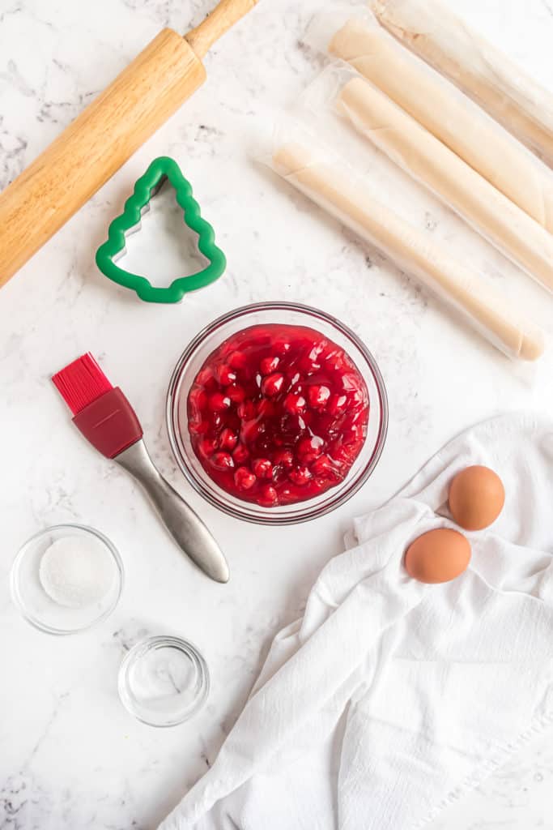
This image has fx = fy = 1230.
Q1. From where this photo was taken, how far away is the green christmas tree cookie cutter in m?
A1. 0.961

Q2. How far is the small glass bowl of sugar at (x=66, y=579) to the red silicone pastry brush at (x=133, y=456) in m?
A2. 0.111

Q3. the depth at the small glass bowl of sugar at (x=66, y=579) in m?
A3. 0.976

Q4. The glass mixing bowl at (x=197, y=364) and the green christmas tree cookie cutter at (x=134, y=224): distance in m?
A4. 0.120

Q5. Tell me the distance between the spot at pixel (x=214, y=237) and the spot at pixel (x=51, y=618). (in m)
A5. 0.329

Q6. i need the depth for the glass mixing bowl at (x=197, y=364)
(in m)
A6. 0.978

